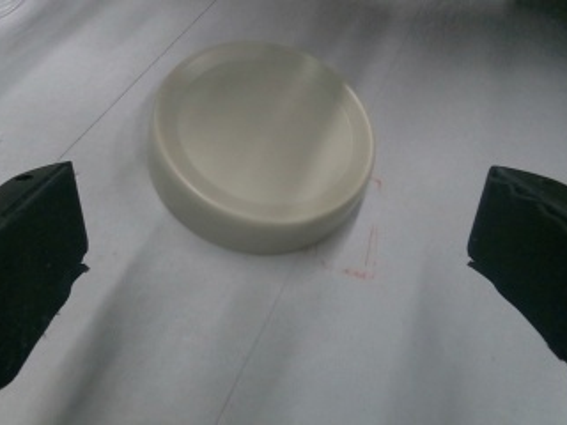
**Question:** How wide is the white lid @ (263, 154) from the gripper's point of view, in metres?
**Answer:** Somewhere near 0.079 metres.

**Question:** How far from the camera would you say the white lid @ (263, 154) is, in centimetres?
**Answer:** Its depth is about 13.5 centimetres.

